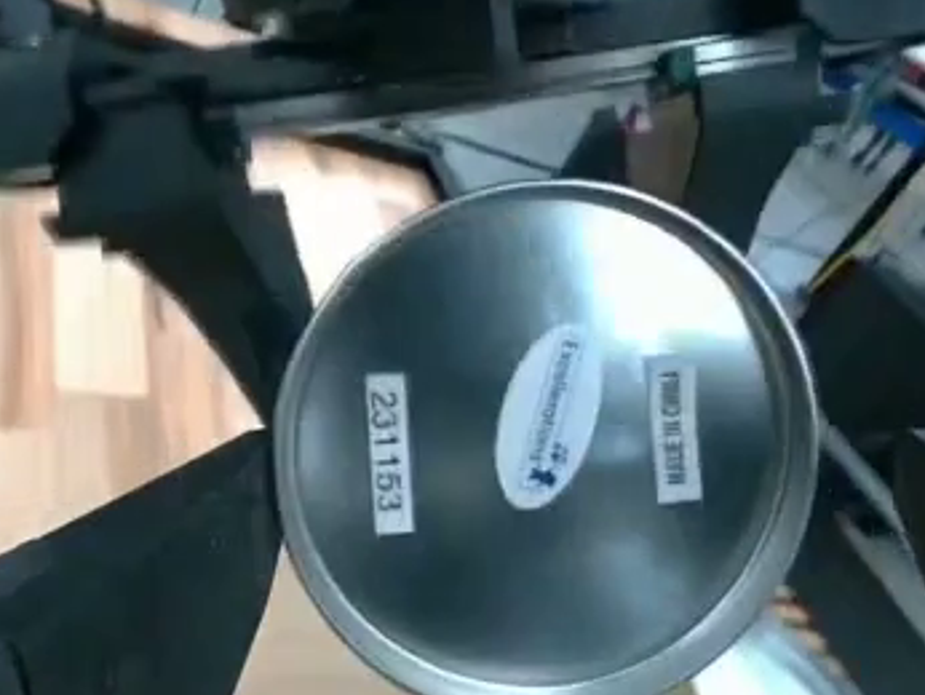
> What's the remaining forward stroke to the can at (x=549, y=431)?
0.7 cm
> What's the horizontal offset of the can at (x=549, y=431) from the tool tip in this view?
left 0.7 cm
